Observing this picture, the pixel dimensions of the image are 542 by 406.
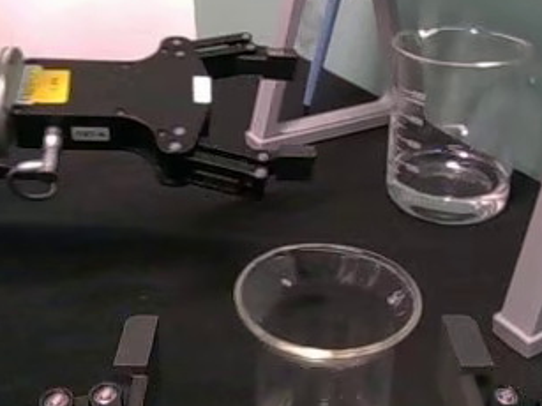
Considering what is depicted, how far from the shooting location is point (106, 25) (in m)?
1.058

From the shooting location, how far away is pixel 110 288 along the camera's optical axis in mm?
422

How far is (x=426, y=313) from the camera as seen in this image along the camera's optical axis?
0.402 m

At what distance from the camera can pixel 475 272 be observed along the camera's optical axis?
1.431 ft

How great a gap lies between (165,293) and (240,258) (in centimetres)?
5.6

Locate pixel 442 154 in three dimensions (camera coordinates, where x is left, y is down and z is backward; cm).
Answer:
(-11.4, -3.3, -46.4)

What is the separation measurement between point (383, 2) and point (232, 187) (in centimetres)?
31.7

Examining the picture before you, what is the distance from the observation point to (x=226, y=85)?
0.737 meters

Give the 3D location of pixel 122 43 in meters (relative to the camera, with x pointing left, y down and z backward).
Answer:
(0.236, -0.254, -1.082)

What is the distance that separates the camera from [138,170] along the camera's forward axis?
21.97 inches

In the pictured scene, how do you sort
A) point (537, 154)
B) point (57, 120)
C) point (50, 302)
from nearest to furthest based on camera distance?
point (57, 120), point (50, 302), point (537, 154)

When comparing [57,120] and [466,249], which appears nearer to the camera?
[57,120]

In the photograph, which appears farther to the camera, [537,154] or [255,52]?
[537,154]

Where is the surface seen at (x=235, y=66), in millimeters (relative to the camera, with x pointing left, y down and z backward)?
(20, -78, -389)

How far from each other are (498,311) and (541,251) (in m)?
0.060

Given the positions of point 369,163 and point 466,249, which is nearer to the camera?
point 466,249

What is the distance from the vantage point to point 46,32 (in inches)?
40.27

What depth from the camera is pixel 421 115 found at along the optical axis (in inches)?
17.91

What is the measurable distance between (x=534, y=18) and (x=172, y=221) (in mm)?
305

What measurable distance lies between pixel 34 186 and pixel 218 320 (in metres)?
0.124

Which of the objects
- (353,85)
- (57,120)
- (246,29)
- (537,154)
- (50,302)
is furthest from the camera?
(246,29)

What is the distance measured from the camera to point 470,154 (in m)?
0.462

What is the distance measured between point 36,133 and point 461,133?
265mm
